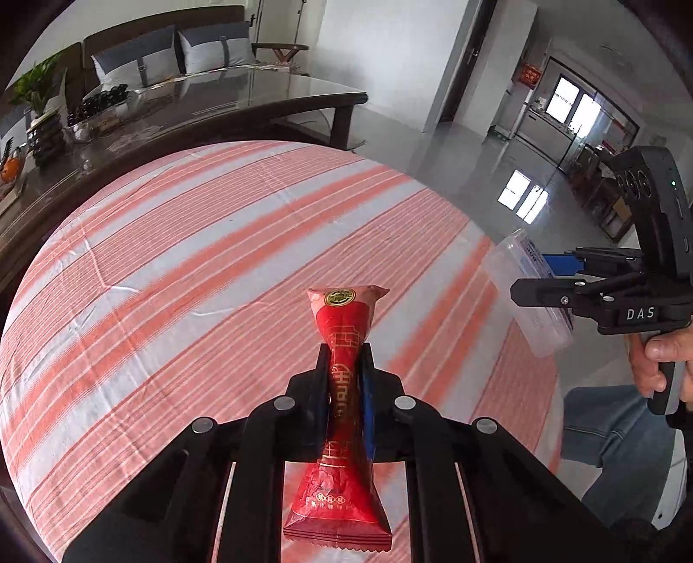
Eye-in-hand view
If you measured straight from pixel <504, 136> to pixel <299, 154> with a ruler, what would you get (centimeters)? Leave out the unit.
428.0
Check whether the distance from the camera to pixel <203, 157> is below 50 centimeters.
yes
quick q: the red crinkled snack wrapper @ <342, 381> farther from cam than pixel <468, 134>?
no
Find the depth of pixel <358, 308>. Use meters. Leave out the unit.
0.114
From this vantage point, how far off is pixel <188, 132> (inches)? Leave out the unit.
13.5
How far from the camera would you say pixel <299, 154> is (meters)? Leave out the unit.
0.373
